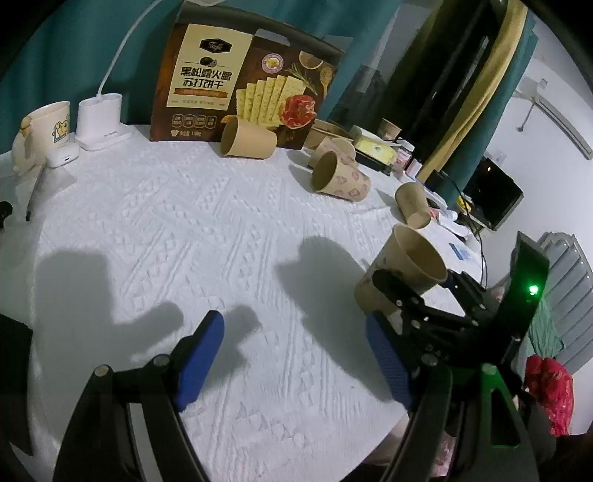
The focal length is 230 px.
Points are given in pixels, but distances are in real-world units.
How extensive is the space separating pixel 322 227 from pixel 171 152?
0.866 ft

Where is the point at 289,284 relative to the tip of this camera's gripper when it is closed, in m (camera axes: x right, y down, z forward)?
(-0.004, -0.005, 0.089)

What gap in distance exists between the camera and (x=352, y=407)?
153 millimetres

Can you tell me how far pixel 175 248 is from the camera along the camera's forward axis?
19.3 centimetres

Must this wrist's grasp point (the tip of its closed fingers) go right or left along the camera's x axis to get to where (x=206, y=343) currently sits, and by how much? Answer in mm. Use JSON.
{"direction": "left", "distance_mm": 39}

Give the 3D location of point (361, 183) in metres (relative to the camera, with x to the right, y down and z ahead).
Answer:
(0.114, -0.116, 0.354)

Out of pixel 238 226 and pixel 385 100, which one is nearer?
pixel 238 226

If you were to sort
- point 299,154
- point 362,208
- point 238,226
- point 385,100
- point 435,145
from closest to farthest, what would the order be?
point 238,226 → point 362,208 → point 299,154 → point 435,145 → point 385,100

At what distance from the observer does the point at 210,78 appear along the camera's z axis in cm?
27.1

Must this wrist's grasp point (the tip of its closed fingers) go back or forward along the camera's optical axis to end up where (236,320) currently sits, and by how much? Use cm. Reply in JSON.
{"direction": "forward", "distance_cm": 4.2}

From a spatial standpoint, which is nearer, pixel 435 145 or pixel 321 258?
pixel 321 258

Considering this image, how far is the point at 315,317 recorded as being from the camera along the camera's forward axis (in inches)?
8.03

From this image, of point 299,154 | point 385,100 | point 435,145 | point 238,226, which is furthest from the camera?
point 385,100

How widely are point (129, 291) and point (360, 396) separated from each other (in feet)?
0.694

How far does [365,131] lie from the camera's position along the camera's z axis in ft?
1.777

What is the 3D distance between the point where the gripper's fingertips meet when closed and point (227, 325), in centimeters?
6.7

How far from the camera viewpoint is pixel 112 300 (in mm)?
134

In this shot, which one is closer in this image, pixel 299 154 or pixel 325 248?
pixel 325 248

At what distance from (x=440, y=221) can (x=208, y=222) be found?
1.901 feet

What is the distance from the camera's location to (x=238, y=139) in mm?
313

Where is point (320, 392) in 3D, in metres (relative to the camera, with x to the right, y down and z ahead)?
(0.021, 0.110, 0.155)

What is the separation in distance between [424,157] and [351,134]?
26.59 inches

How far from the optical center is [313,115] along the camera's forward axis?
0.425 meters

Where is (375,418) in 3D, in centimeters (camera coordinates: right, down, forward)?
(7.1, 14.3, 15.1)

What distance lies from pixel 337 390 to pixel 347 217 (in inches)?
10.19

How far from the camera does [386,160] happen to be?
1.871 ft

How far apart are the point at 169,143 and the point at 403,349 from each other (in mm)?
417
